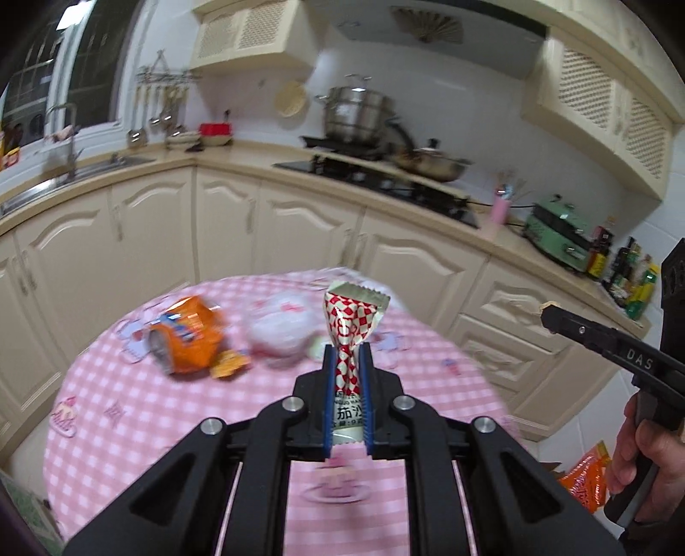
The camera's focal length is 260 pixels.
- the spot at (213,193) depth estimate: 98.2 cm
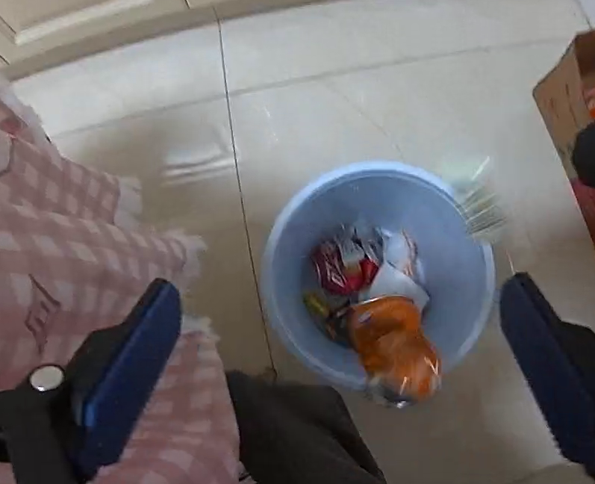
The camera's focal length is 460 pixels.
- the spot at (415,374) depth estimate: 46.8 cm
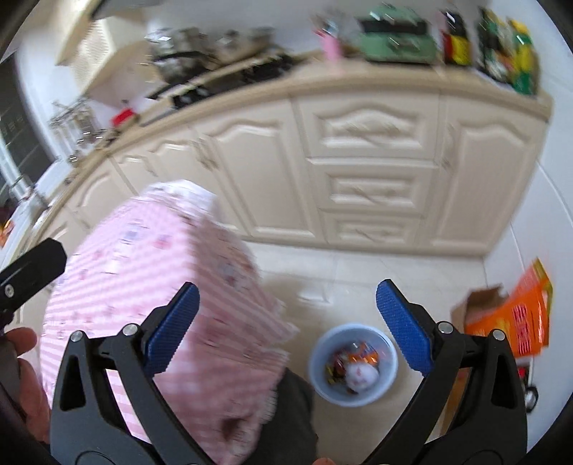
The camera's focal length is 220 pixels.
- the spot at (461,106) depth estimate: 38.1 cm
